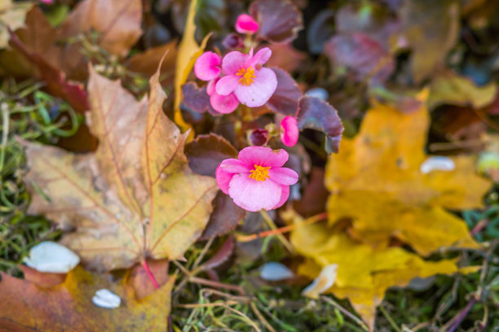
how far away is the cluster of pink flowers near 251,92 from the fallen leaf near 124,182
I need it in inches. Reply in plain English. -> Going straight from the fallen leaf near 124,182 to the cluster of pink flowers near 251,92 covers 3.0 inches.
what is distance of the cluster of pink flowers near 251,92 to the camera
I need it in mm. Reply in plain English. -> The depth of the cluster of pink flowers near 251,92 is 233 millimeters.
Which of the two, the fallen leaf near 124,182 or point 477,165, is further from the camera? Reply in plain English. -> Between the fallen leaf near 124,182 and point 477,165, the object deeper in the scene is point 477,165.
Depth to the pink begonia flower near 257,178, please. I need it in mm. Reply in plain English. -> The pink begonia flower near 257,178 sits 231 millimeters from the camera.
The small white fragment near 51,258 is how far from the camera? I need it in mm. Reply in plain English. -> The small white fragment near 51,258 is at a depth of 277 millimeters.
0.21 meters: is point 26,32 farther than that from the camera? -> yes
